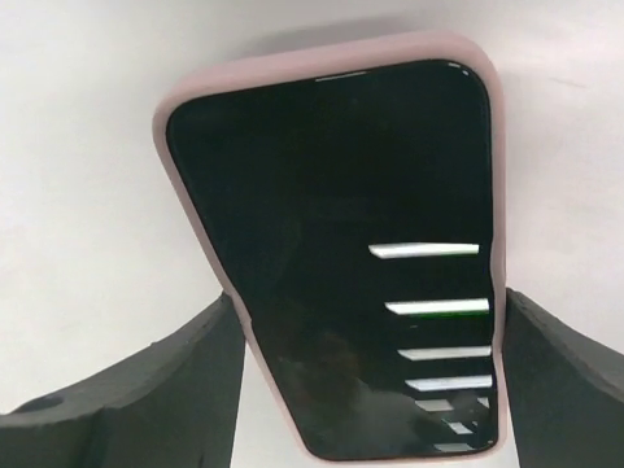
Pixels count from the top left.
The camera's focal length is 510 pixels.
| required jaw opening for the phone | 7.9 centimeters |
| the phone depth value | 12.4 centimeters |
